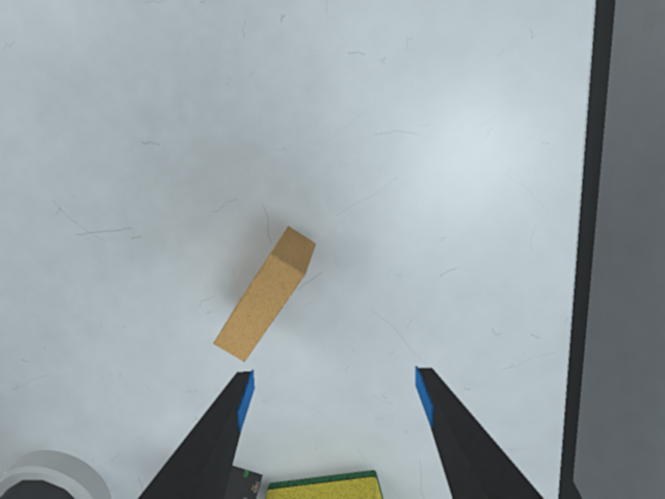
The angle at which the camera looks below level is 70 deg.
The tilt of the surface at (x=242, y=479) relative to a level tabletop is 90 deg.
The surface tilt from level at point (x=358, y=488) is 90 deg.
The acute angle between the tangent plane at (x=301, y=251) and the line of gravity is 0 deg.
